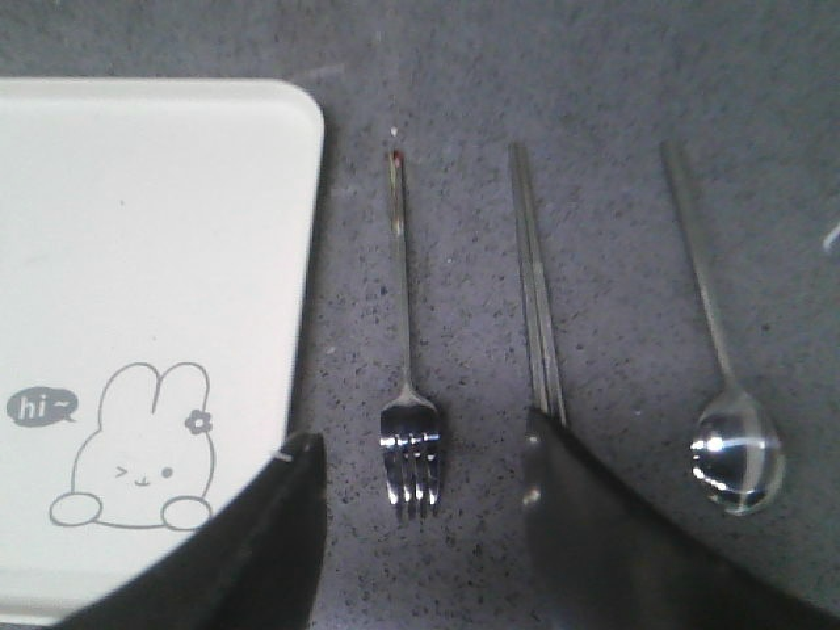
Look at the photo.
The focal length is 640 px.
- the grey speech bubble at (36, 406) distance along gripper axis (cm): 15
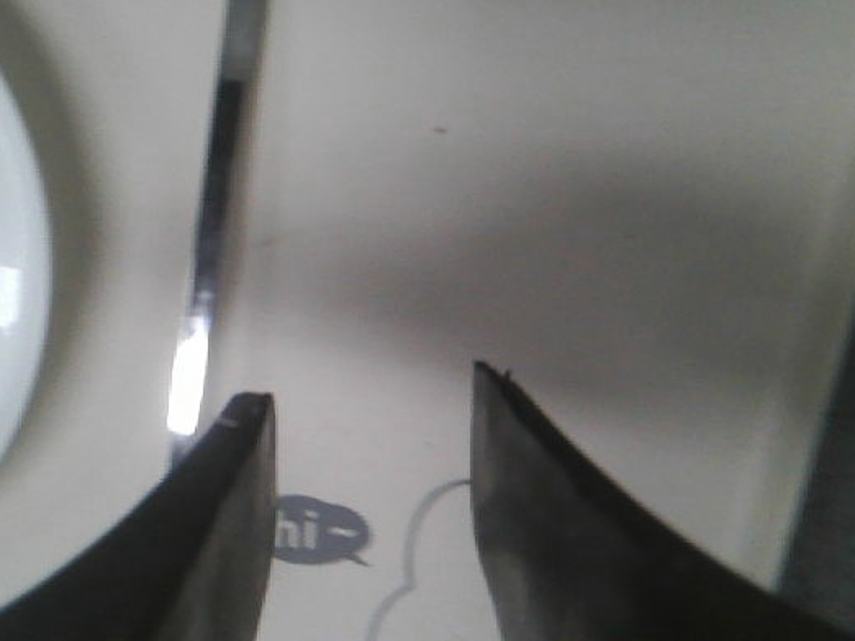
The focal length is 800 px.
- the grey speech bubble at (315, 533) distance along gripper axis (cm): 7
